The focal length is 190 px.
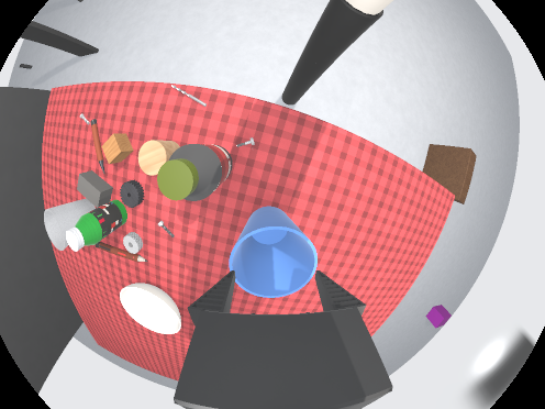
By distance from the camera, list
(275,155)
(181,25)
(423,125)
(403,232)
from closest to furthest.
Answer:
(275,155), (403,232), (181,25), (423,125)

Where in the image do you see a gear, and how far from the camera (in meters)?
(132, 194), 0.224 meters

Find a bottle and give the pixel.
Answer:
[186,175]

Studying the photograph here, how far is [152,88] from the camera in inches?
7.70

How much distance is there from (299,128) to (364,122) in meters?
0.949

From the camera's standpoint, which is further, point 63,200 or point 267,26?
point 267,26

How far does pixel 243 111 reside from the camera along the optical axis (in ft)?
0.724

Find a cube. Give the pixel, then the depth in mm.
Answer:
[117,147], 187 mm

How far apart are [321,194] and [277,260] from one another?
0.111 m

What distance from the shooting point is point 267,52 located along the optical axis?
788mm

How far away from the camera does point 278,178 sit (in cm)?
25.1

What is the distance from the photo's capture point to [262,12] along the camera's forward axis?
2.265 ft

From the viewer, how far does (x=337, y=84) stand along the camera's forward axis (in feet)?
2.837

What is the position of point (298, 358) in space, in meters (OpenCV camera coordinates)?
(0.013, 0.076, 0.070)

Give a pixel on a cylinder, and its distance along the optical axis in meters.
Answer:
(155,155), 0.182 meters

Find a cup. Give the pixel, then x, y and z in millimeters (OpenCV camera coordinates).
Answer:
[273,255], at (1, 70, 251)

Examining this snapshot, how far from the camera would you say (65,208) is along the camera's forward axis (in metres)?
0.167

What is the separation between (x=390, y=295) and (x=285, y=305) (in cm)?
26.1

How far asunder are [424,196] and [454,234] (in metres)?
1.947

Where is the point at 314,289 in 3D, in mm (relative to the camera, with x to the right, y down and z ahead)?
(78, 157, 316)

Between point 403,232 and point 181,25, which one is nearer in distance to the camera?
point 403,232

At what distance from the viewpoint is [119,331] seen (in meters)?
0.351
